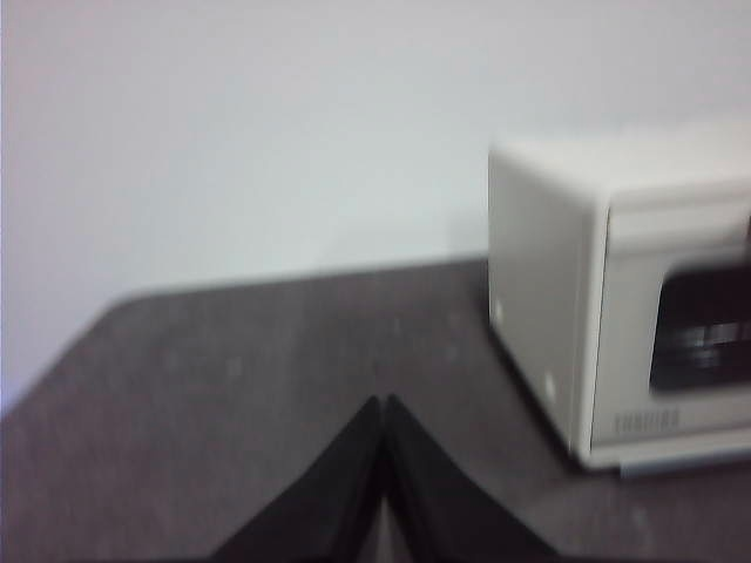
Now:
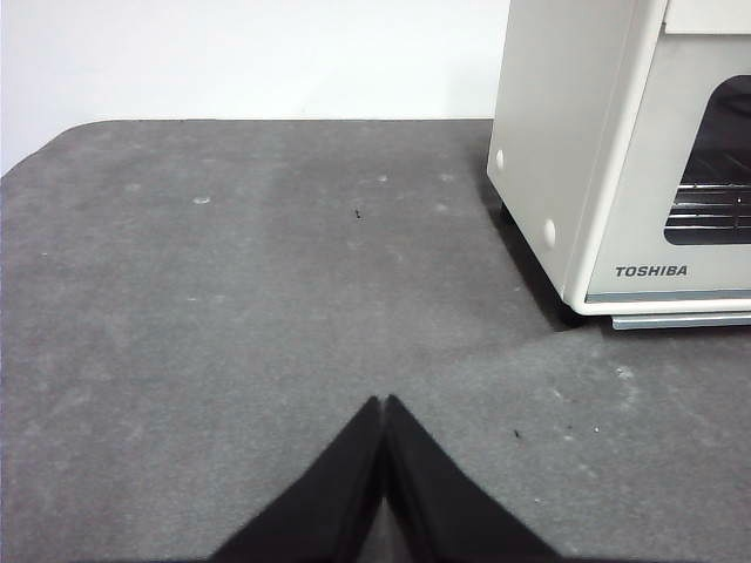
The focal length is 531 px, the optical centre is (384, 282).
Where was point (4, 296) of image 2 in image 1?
[68, 486]
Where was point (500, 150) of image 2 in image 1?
[498, 304]
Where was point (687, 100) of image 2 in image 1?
[641, 284]
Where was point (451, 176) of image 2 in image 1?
[458, 317]
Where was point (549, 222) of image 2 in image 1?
[548, 379]
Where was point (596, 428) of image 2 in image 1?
out of view
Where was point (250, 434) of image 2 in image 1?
out of view
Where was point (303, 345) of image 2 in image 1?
hidden
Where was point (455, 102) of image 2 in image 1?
[454, 243]
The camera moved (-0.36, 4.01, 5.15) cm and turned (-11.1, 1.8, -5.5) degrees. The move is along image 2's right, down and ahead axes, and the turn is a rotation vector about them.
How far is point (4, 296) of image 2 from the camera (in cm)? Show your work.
Match in image 1: (68, 486)
Lens distortion: small
Corrected for the turn = (68, 486) rotated by (11.1, -1.8, 5.5) degrees = (48, 347)
Parallax in y = 347 - 296 = 51 px
Pixels from centre = 347 - 282 = 65 px
Depth = (focal length * move down - pixels from centre * move ahead) / parallax = (531 * 4.01 - 65 * 5.15) / 51 = (2129.31 - 334.75) / 51 = 1794.56 / 51 = 35.2 cm
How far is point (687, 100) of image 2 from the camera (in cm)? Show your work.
Match in image 1: (641, 284)
Lens distortion: small
Corrected for the turn = (641, 284) rotated by (11.1, -1.8, 5.5) degrees = (628, 205)
Parallax in y = 205 - 100 = 105 px
Pixels from centre = 205 - 282 = -77 px
Depth = (focal length * move down - pixels from centre * move ahead) / parallax = (531 * 4.01 - (-77) * 5.15) / 105 = (2129.31 - (-396.55)) / 105 = 2525.86 / 105 = 24.1 cm
